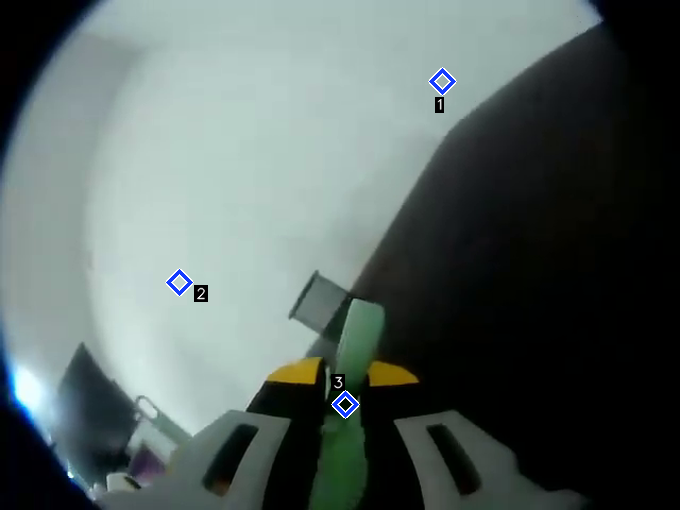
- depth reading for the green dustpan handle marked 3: 80 mm.
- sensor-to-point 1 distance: 300 mm.
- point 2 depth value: 675 mm.
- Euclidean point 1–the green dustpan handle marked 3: 499 mm.
